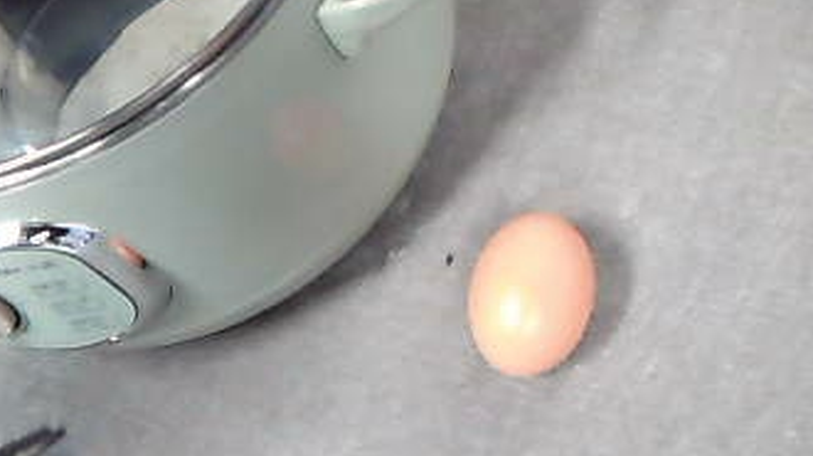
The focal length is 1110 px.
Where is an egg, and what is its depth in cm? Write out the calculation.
Pixel: (533, 292)
Edge pixels: (532, 213), (532, 375)
Apparent size = 375 − 213 = 162 px
Physical size ≈ 5.6 cm
Distance from the camera = focal length × physical size ÷ apparent size = 1110 × 5.6 ÷ 162 = 38.4 cm
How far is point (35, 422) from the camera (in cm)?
43.5
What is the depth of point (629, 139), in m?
0.426
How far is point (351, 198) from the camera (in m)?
0.390
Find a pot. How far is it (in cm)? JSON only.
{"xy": [291, 149], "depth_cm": 35.5}
